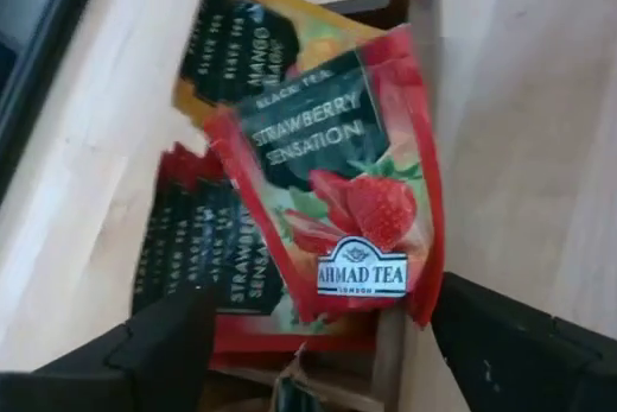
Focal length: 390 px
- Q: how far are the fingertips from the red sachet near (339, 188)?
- 2.8cm.
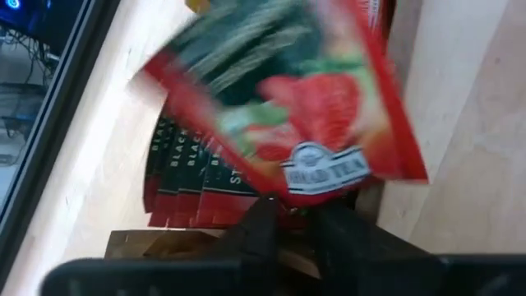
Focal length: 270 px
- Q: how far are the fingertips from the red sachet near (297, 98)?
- 4.5cm.
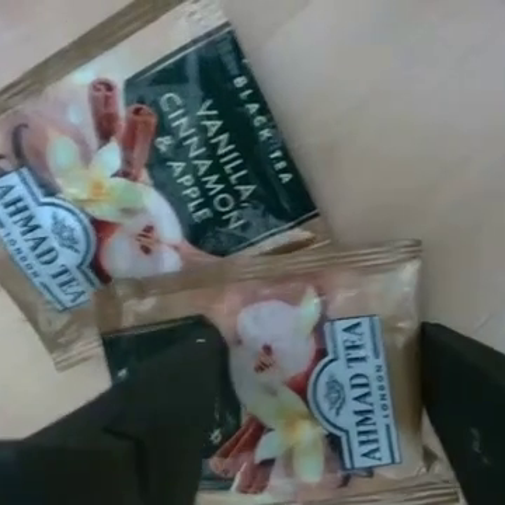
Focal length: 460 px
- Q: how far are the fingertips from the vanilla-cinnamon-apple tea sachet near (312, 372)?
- 2.2cm.
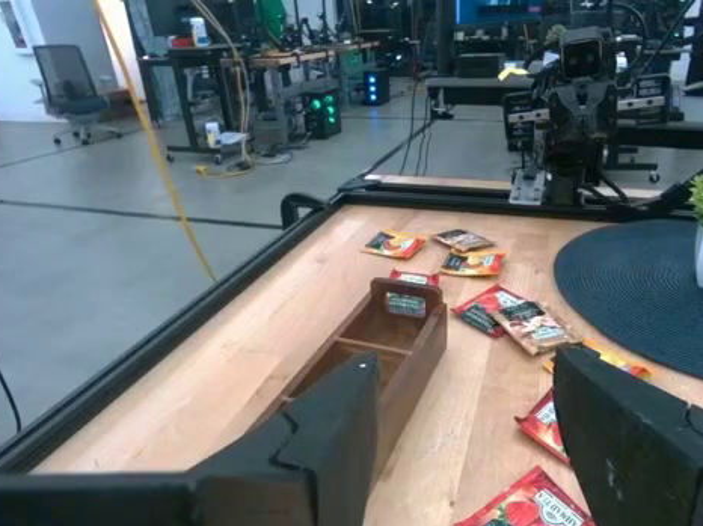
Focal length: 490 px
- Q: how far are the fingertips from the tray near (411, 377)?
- 27.7cm.
